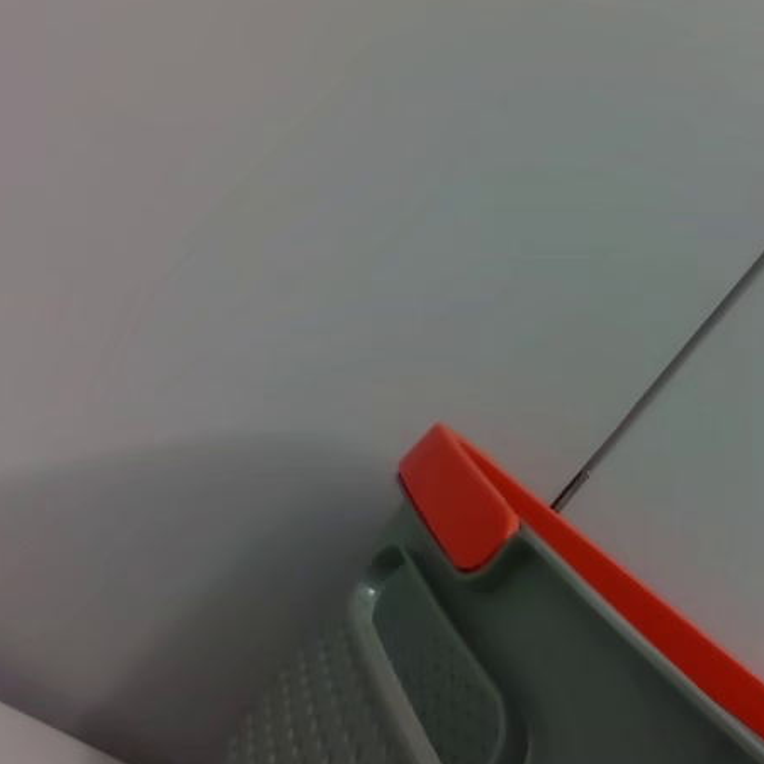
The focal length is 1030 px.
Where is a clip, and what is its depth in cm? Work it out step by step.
Position in the image: (455, 496)
Edge pixels: (423, 522), (487, 476)
Size in pixels = √((487 − 423)² + (522 − 476)²) = 79 px
Real size ≈ 2.6 cm
Depth = focal length × real size / size in pixels = 1030 × 2.6 / 79 = 33.9 cm
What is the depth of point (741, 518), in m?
0.53
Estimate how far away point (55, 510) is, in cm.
41.1
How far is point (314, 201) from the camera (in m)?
0.41
